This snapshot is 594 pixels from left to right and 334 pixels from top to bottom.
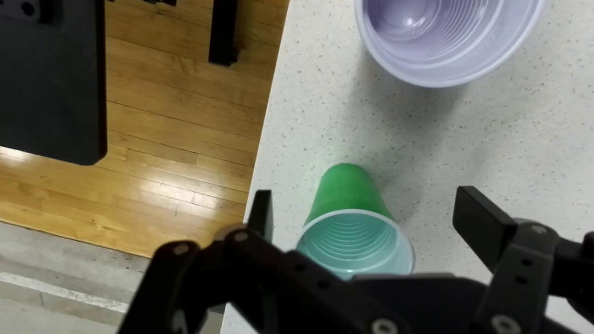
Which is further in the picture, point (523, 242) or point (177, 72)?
point (177, 72)

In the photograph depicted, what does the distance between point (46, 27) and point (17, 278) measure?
1720 mm

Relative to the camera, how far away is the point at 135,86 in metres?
1.167

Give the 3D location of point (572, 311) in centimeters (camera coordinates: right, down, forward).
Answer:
(31.0, 16.5, 38.7)

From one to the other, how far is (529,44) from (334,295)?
310 mm

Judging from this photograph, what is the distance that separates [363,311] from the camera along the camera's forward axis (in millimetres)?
74

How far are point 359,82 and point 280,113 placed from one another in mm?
80

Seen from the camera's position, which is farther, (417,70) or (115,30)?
(115,30)

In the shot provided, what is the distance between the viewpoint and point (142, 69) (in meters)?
1.142

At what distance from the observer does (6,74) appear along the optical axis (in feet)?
1.120

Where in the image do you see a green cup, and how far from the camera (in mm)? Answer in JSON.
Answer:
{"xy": [347, 192], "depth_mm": 263}

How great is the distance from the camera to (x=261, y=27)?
106.1cm

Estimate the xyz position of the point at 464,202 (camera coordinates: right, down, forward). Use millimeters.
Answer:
(73, 16, 151)

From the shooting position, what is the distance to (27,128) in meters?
0.364

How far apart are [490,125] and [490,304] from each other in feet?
0.940

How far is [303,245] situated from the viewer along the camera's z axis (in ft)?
0.875

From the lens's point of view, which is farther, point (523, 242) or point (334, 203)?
point (334, 203)

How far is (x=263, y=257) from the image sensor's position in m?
0.100
